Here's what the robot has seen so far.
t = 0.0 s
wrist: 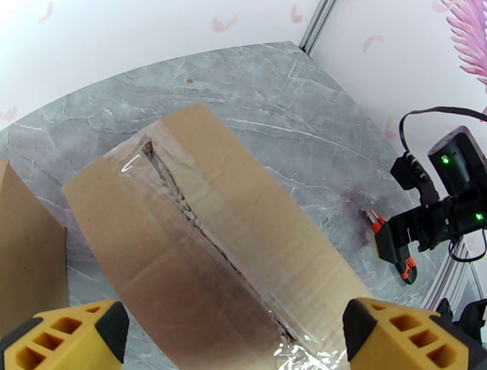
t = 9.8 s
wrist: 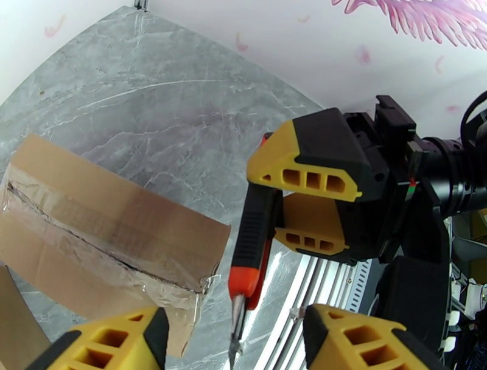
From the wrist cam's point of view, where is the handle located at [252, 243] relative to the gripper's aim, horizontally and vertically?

Right 0.5 cm, up 0.6 cm

